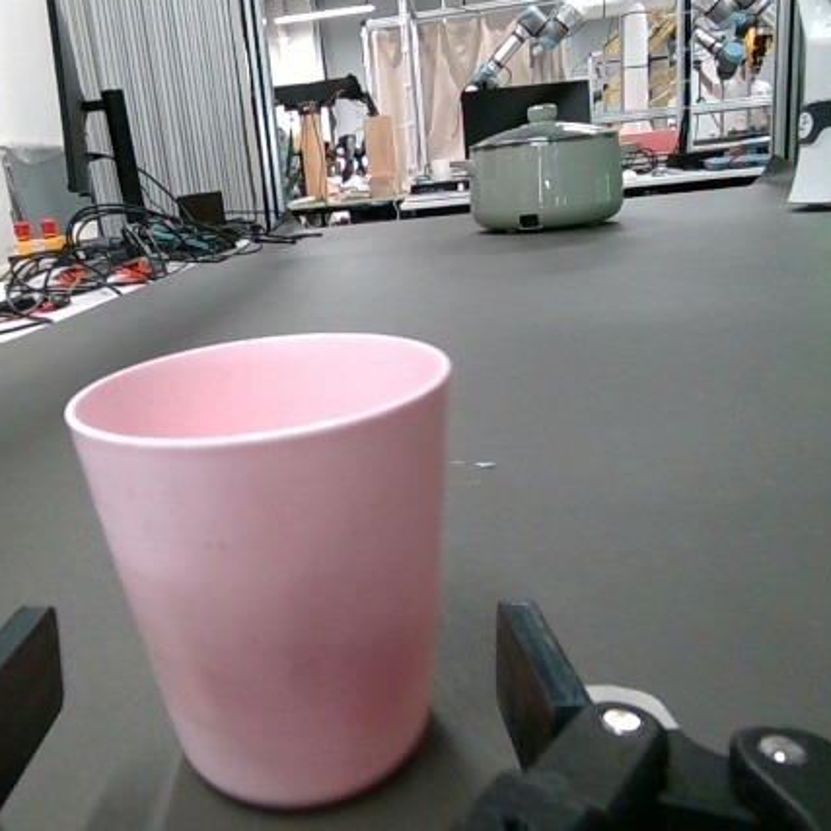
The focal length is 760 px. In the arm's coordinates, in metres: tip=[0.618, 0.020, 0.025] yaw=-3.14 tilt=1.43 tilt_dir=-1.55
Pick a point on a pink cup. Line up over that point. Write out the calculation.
Pink cup: pixel (267, 471)
Going straight down, the gripper lands at: (296, 735)
Error right in the image: about 0.007 m, after correcting for the viewing angle (in raw pixels, the point is left of the landing spot)
Error up in the image: about -0.034 m, after correcting for the viewing angle (in raw pixels, the point is above the landing spot)
Image right, in the arm's axes = (cos(yaw), sin(yaw)) = (cos(-3.14), sin(-3.14)) = (-1.000, -0.002)
Image up, in the arm's axes = (-sin(yaw), cos(yaw)) = (0.002, -1.000)
Move = error right * image right + error up * image up = 0.007 * (-1.000, -0.002) + (-0.034) * (0.002, -1.000) = (-0.007, 0.034) m
Goal = tip + move = (0.618, 0.020) + (-0.007, 0.034) = (0.611, 0.054) m
Distance to move = sqrt((-0.007)^2 + 0.034^2) = 0.035 m
Lined up already (within 0.02 m)? 0.035 >= 0.02, so no
